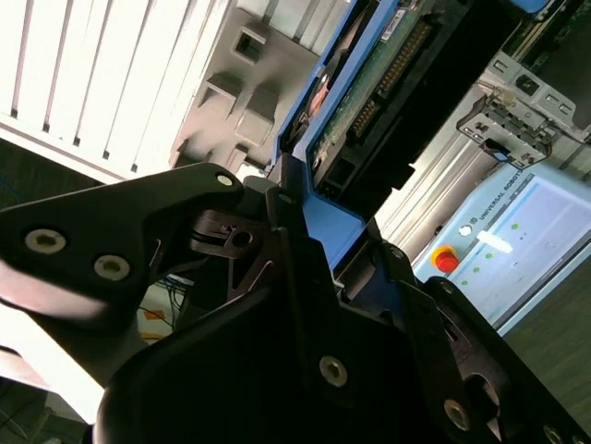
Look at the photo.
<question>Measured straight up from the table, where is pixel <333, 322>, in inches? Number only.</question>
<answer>15.9</answer>
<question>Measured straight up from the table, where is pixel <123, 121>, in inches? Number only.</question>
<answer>0.0</answer>
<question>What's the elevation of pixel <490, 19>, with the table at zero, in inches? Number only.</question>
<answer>13.4</answer>
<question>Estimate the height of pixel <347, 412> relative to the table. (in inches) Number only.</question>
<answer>16.6</answer>
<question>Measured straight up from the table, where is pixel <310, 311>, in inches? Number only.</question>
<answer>15.9</answer>
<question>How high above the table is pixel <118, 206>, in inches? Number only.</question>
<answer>15.4</answer>
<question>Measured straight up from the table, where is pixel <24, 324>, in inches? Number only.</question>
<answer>16.4</answer>
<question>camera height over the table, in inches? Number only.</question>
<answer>18.1</answer>
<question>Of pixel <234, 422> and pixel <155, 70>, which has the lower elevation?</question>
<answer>pixel <155, 70></answer>
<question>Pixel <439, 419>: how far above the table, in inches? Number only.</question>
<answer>16.5</answer>
